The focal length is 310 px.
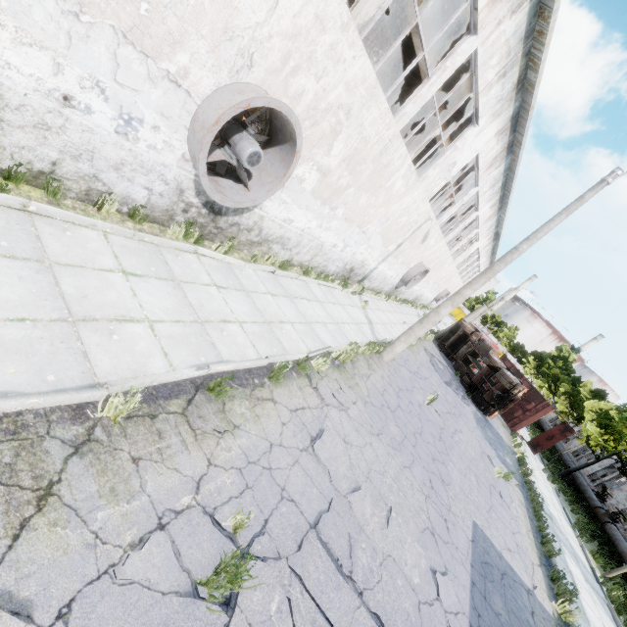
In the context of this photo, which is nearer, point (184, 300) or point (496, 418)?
point (184, 300)

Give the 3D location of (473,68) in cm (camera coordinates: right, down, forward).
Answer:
(459, -703, 898)

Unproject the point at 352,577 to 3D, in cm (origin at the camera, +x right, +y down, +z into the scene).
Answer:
(51, 346, 411)

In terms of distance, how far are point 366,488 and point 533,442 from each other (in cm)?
2311

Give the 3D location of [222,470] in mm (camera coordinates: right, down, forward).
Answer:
(-1133, 1966, 3920)

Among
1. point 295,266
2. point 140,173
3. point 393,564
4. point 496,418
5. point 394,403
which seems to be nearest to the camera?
point 393,564

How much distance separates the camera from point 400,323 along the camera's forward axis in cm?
1961

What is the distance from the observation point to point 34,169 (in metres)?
4.73

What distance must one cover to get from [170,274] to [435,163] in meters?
10.9

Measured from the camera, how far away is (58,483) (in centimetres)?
271

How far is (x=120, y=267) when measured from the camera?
16.6 ft

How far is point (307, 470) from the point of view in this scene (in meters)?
4.98

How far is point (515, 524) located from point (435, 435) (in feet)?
12.2

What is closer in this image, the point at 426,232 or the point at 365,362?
the point at 365,362

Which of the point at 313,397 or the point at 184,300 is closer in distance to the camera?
the point at 184,300

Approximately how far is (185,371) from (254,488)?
1.80 meters

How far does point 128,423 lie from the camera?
3.48 meters

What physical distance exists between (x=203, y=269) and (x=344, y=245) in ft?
23.4

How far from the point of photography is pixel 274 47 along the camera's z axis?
17.5 feet

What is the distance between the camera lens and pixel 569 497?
19.7m

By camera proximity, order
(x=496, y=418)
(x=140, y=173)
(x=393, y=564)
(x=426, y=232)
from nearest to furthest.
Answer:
(x=393, y=564) < (x=140, y=173) < (x=426, y=232) < (x=496, y=418)

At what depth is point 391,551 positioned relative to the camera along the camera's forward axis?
512cm

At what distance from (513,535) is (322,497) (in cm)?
830
